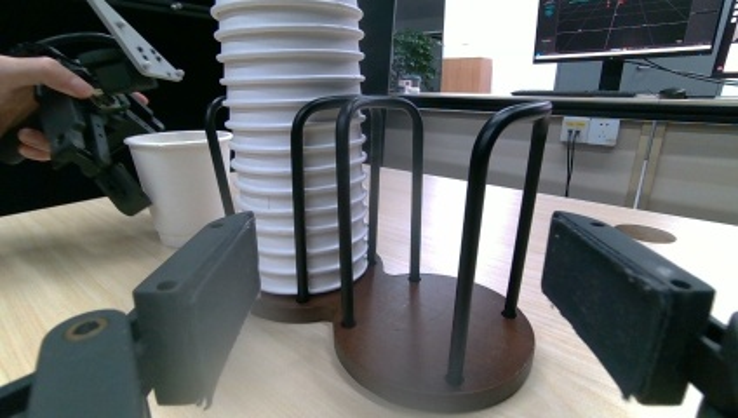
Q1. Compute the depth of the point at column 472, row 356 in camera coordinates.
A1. 18.2 cm.

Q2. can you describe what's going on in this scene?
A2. a dark holder with black rails stands on a table with a tall stack of white cups in one side, while the other side is empty. a pair of gripper jaws is open in the foreground, and on the left a hand is holding a black device near a single white cup. a monitor and a plant are visible in the background.

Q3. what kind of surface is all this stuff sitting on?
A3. a light wood-look table

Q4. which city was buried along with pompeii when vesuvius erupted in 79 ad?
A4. herculaneum was also buried in that eruption.

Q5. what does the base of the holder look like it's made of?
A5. it looks like dark brown wood.

